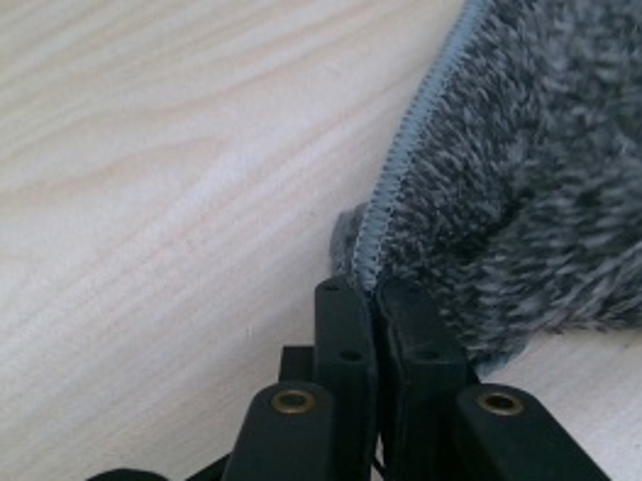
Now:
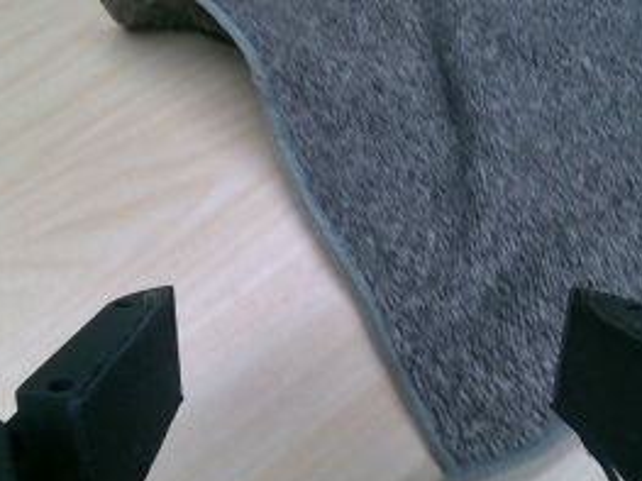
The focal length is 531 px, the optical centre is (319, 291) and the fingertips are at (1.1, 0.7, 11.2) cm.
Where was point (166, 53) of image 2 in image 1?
out of view
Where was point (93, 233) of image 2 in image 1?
[42, 212]
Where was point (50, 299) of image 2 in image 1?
out of view
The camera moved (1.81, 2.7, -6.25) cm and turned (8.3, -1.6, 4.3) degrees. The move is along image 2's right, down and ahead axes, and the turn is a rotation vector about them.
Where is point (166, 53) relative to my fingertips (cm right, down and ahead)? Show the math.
Match in image 1: out of view, so can't triangulate
Estimated depth: about 24.7 cm
Right of the camera: about -7.2 cm
Down from the camera: about -11.2 cm
From the fingertips = (right, down, depth) - fingertips = (-7.2, -11.2, 24.7) - (1.1, 0.7, 11.2) = (-8.3, -11.9, 13.5) cm
Between the fingers? no
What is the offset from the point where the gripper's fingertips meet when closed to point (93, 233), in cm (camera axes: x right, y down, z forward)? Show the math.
Match in image 1: (42, 212)
Lens distortion: small
Corrected for the turn = (42, 212) rotated by (-8.3, 1.6, -4.3) degrees = (61, 310)
Shift in y = 310 - 233 = 77 px
Pixels from centre = 310 - 291 = 19 px
Depth = (focal length * move down - pixels from centre * move ahead) / shift = (531 * 2.7 - 19 * (-6.25)) / 77 = (1433.7 - (-118.75)) / 77 = 1552.45 / 77 = 20.2 cm
Right of the camera = (x - centre x) * depth / focal length = (93 - 319) * 20.2 / 531 = -8.6 cm
Down from the camera = (y - centre y) * depth / focal length = (233 - 291) * 20.2 / 531 = -2.2 cm
From the fingertips = (right, down, depth) - fingertips = (-8.6, -2.2, 20.2) - (1.1, 0.7, 11.2) = (-9.7, -2.9, 9.0) cm
Between the fingers? no
